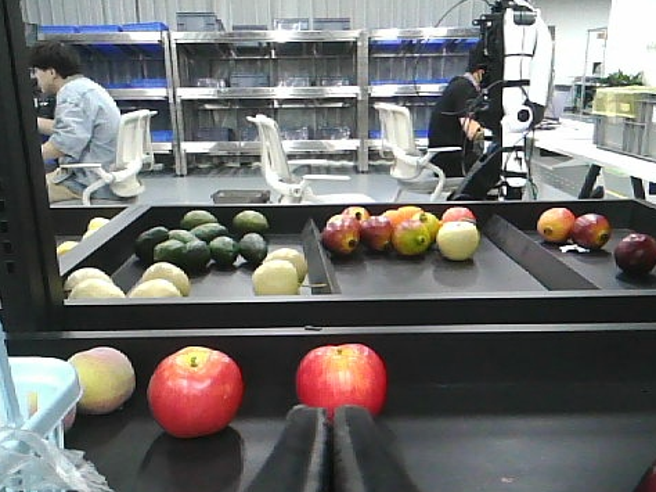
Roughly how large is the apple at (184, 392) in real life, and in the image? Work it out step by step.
Real span ≈ 9.7 cm
Opposite edges: (147, 392), (242, 392)
Span in pixels = 242 − 147 = 95 px
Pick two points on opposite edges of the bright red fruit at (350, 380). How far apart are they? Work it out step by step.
Real span ≈ 9.7 cm
Opposite edges: (296, 385), (387, 377)
Span in pixels = √((387 − 296)² + (385 − 377)²) = 91 px
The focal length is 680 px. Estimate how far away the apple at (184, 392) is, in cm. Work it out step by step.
Depth = focal length × real span ÷ span in pixels = 680 × 9.7 ÷ 95 = 69.4 cm
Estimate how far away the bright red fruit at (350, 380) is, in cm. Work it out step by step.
Depth = focal length × real span ÷ span in pixels = 680 × 9.7 ÷ 91 = 72.5 cm
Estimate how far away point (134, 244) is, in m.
1.353
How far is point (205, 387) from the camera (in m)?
0.691
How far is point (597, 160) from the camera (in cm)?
235.2
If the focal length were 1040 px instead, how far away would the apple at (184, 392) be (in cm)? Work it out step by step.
Depth = focal length × real span ÷ span in pixels = 1040 × 9.7 ÷ 95 = 106.2 cm
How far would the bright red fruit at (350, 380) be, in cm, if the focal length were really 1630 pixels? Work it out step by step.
Depth = focal length × real span ÷ span in pixels = 1630 × 9.7 ÷ 91 = 173.7 cm
